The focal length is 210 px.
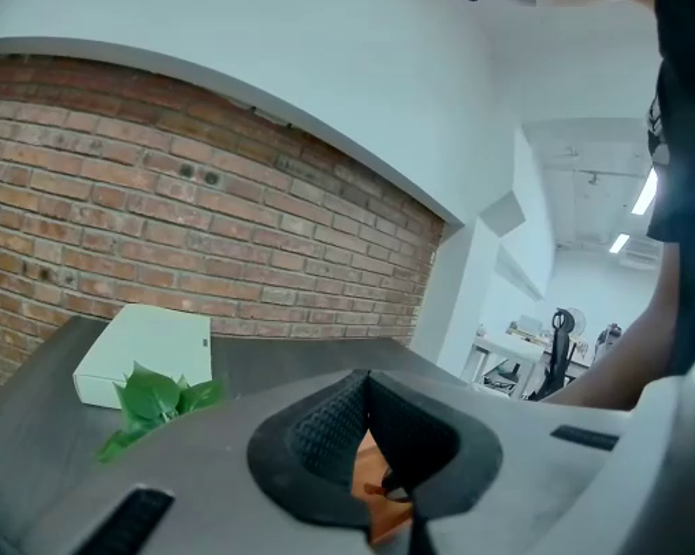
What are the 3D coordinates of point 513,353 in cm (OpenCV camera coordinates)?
(123.7, 59.1, 123.3)

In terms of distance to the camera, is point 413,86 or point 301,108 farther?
point 413,86

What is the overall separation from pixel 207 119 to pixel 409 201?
84.2 cm

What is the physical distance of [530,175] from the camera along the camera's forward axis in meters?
0.949

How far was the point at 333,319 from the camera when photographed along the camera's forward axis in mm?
818

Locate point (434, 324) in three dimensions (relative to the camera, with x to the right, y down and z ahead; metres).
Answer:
(0.469, 0.261, 1.053)

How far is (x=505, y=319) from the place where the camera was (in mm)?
2360

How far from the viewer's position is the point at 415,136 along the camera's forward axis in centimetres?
66.0

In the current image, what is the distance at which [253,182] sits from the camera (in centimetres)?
55.8

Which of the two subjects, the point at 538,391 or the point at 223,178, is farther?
the point at 538,391

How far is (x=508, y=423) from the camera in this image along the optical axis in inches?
1.71

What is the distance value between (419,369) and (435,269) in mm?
594

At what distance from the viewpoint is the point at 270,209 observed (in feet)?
1.984

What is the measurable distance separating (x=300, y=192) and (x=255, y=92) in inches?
12.56

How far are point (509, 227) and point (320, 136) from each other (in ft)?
3.991

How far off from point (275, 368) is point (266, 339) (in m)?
0.164

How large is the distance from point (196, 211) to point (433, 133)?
895 millimetres

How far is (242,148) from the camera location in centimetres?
51.4

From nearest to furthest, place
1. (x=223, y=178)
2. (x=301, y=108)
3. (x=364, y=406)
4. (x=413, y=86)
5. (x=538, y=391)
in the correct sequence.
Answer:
(x=364, y=406), (x=301, y=108), (x=223, y=178), (x=413, y=86), (x=538, y=391)

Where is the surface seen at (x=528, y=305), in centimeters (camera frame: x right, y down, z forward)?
(362.8, 60.4, 327.3)

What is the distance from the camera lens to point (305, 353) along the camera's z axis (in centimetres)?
66.3

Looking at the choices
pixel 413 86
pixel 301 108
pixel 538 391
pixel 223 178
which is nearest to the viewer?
pixel 301 108

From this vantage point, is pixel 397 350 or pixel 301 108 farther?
pixel 397 350
